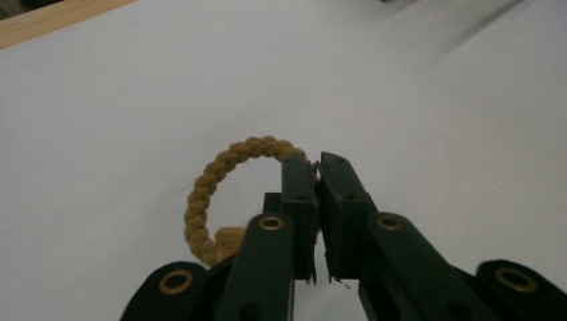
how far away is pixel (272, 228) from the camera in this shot Depth: 7.0 cm.
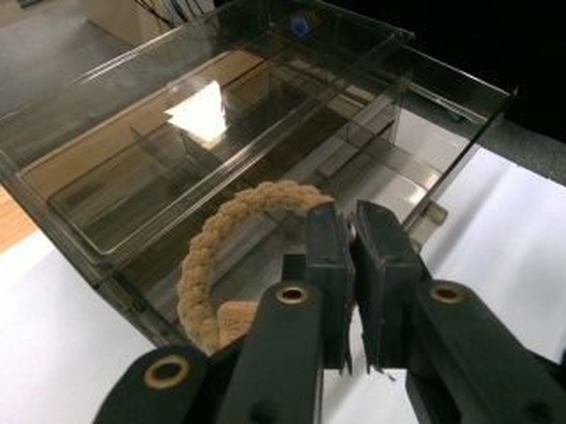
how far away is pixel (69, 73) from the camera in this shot Depth: 152.7 cm.
